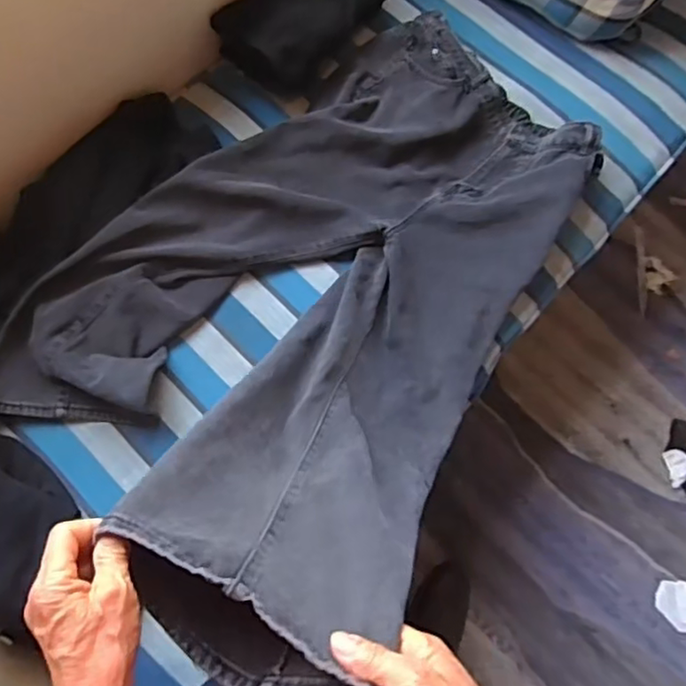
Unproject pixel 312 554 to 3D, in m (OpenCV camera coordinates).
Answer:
(-0.027, 0.164, 0.506)

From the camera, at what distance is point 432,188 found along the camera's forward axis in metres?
0.935

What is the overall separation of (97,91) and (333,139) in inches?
15.97

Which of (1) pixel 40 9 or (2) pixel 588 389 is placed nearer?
(1) pixel 40 9

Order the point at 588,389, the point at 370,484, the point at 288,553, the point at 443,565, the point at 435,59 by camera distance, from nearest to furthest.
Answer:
1. the point at 288,553
2. the point at 370,484
3. the point at 435,59
4. the point at 443,565
5. the point at 588,389

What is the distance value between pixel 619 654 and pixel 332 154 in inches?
41.01

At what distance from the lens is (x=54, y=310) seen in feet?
2.550

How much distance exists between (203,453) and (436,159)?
24.55 inches

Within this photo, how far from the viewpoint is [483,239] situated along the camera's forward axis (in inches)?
36.48

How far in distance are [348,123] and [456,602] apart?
0.850m

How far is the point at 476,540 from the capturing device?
1.240m

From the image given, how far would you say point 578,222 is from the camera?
0.980 m

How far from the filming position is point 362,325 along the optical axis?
2.686ft

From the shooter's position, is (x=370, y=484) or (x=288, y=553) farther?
(x=370, y=484)

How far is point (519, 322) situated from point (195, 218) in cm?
50.5

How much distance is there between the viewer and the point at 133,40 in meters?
0.898

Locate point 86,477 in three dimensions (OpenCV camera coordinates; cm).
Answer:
(-32.8, 16.9, 76.8)

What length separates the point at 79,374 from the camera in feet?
2.472

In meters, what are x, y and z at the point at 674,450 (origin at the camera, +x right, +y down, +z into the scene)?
(0.655, 0.204, 1.351)

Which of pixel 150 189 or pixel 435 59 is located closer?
pixel 150 189

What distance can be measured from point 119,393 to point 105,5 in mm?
588

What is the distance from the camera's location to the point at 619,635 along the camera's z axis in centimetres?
126.6

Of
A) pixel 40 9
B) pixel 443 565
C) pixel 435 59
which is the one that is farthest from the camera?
pixel 443 565
